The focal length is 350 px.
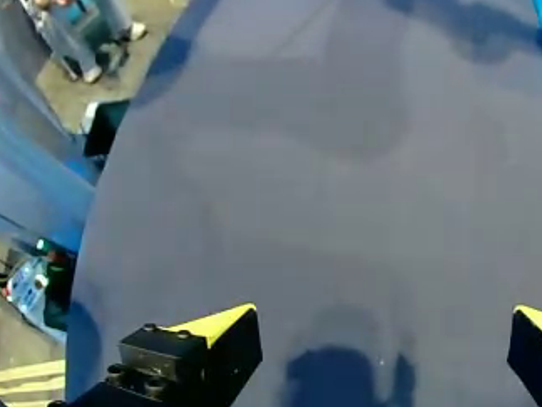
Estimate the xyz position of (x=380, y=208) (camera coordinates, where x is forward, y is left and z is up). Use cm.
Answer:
(37.1, -11.9, -0.6)

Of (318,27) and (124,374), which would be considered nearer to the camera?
(124,374)

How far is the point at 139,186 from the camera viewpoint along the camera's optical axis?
0.448 meters

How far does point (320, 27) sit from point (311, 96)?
13.5 centimetres

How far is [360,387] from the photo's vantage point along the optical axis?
314 mm

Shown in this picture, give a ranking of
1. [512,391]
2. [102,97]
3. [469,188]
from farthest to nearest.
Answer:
[102,97]
[469,188]
[512,391]

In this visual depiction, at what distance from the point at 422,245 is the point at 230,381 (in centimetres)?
30.4

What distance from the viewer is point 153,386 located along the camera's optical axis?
2.93 inches

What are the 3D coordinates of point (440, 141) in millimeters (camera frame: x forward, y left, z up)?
(383, -201, 75)

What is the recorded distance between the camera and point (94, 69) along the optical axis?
1.646 meters

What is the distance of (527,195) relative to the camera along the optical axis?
1.101 feet

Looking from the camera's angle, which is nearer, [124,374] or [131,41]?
[124,374]

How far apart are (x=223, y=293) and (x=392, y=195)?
217 millimetres

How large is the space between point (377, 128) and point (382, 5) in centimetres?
24.3

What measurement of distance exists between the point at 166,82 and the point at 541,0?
654 millimetres

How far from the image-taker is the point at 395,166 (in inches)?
15.13

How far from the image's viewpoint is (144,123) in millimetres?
484

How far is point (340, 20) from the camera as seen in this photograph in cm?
48.5

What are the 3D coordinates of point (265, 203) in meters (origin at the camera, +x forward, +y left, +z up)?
(0.402, 0.007, 0.000)

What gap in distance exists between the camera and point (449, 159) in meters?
0.373

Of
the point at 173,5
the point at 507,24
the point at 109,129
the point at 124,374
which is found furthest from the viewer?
the point at 173,5

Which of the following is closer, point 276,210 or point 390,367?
point 390,367

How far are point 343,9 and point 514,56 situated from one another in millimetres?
282
